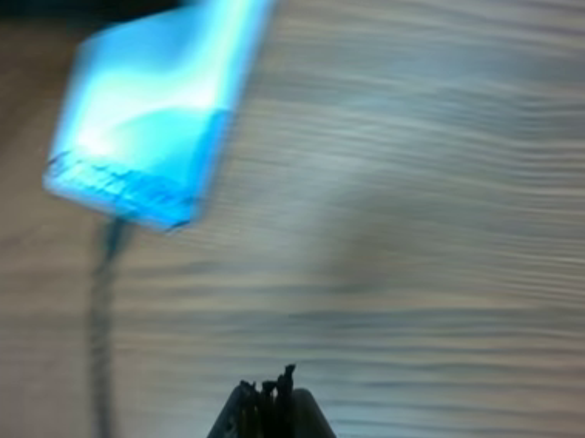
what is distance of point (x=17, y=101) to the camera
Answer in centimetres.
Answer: 24.9 cm.
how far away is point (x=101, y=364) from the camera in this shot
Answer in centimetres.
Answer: 25.3 cm.
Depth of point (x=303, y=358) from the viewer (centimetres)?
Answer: 23.9 cm.
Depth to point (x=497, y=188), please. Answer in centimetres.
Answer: 22.3 cm.
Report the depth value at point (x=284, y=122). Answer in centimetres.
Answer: 23.3 cm.
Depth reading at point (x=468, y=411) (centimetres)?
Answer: 23.1 cm.
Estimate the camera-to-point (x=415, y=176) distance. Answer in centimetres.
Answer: 22.7 cm.
